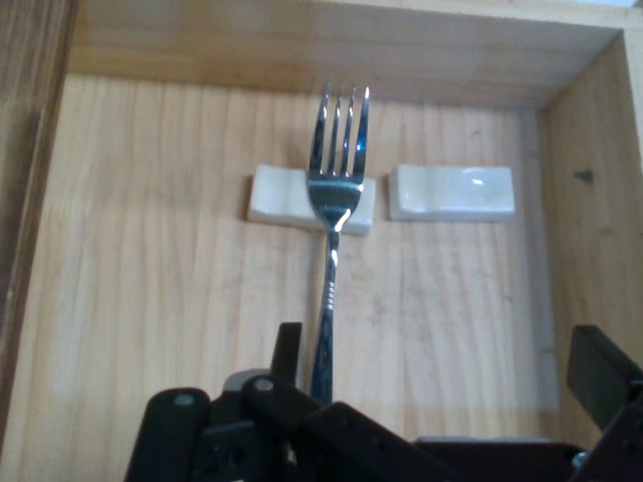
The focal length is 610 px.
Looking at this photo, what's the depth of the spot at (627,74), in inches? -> 12.7 inches
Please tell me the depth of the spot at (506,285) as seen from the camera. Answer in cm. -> 36.9 centimeters
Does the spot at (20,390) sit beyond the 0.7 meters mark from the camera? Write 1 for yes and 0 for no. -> 0
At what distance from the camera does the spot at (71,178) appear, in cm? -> 35.8 centimeters
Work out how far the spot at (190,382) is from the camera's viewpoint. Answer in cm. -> 33.2 centimeters
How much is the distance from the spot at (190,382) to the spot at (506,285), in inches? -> 7.6 inches
